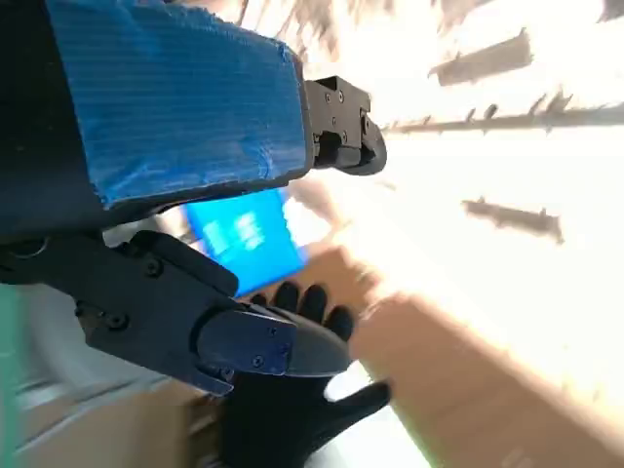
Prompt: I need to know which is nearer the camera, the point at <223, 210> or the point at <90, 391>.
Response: the point at <90, 391>

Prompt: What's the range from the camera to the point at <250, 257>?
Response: 133.9 centimeters

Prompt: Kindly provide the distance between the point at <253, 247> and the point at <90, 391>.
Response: 63.5 centimeters

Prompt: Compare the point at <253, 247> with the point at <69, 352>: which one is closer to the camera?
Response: the point at <69, 352>

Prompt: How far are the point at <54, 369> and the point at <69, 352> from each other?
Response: 5.5 centimeters

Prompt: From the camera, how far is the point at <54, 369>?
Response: 96.7 centimeters

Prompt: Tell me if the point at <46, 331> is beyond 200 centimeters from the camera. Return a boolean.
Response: false

